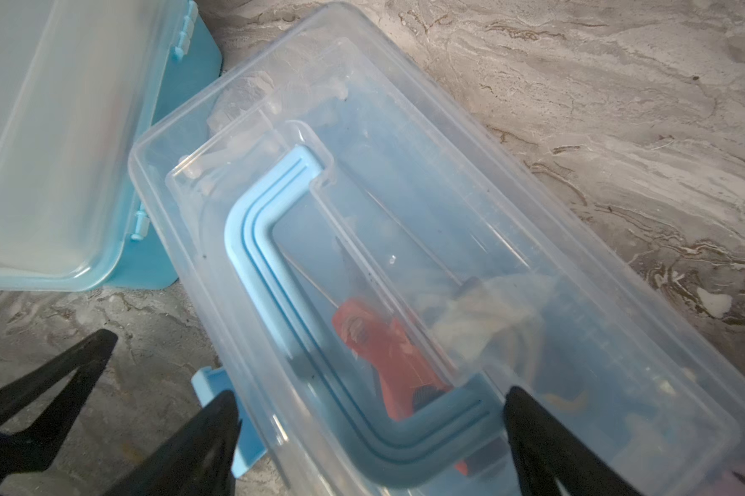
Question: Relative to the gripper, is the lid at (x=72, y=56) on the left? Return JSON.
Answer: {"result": true}

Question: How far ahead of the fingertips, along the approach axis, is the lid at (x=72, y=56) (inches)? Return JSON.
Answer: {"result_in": 5.7}

